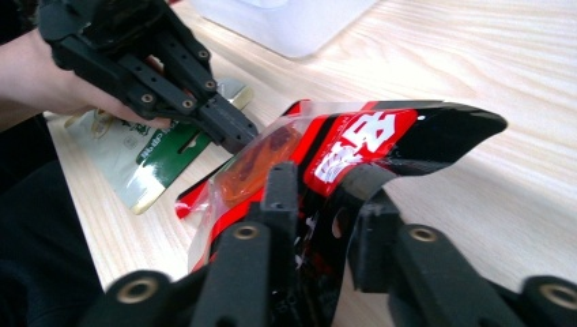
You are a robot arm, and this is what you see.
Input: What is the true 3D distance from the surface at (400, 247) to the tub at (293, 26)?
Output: roughly 18.8 centimetres
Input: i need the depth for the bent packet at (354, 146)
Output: roughly 9.6 centimetres
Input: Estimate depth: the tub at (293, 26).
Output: roughly 21.3 centimetres
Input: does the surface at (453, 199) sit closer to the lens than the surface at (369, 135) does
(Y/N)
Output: N
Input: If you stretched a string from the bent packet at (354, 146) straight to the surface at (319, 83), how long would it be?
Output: roughly 13.9 centimetres
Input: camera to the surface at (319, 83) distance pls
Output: roughly 22.4 centimetres
